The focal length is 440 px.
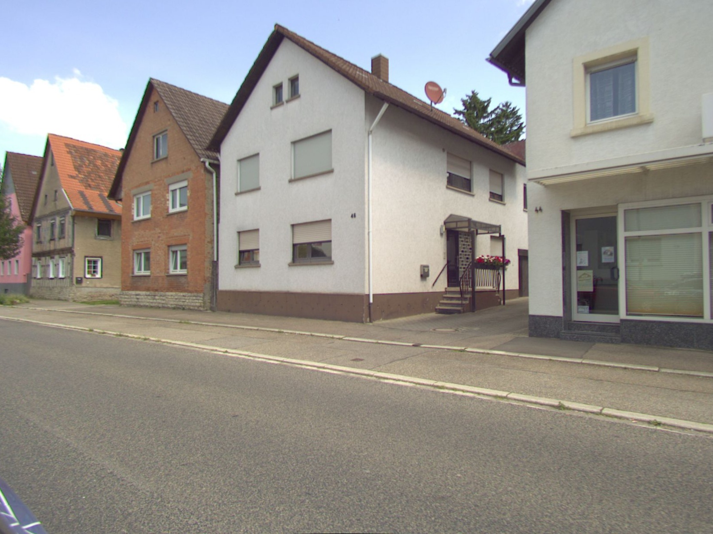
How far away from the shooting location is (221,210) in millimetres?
17718

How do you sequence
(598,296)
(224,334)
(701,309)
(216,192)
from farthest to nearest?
(216,192) > (224,334) > (598,296) > (701,309)

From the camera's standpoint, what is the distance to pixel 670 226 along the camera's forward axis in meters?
7.96

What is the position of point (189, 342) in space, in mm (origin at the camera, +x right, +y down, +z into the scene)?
(-3974, 1740, 10476)

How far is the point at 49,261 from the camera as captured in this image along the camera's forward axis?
3168cm

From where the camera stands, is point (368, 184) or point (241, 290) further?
point (241, 290)

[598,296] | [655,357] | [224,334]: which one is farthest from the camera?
[224,334]

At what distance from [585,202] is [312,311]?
819 cm

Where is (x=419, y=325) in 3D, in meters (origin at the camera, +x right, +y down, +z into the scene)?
(1.76, 1.59, 12.46)

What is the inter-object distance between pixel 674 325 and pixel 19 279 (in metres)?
42.9

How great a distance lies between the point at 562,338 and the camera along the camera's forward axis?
29.3 feet

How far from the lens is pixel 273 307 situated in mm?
15207

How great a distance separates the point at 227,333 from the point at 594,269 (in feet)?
30.4

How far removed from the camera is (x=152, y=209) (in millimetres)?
21041

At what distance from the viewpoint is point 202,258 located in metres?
18.1

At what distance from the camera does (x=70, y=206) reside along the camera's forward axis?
28.5 m

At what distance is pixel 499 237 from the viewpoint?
19.1m

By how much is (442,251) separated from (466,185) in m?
3.67

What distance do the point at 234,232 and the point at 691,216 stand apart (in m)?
14.1

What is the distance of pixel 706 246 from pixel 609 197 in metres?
1.70

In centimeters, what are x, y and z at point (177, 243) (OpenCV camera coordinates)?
(-785, -99, 1935)

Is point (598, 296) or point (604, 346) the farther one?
point (598, 296)

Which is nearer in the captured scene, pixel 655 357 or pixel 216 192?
pixel 655 357
